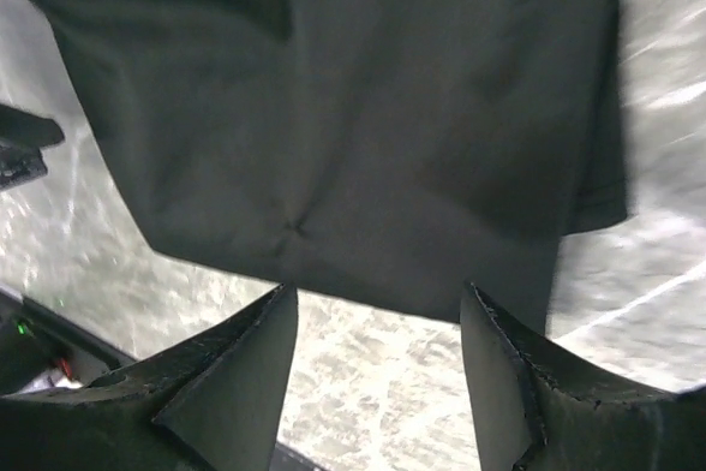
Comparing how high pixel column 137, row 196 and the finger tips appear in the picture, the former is higher.
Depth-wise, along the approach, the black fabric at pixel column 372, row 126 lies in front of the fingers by 84 mm.
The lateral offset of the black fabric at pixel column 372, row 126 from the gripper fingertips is 4 mm left.
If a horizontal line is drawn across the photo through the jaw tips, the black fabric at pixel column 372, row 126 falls above it.
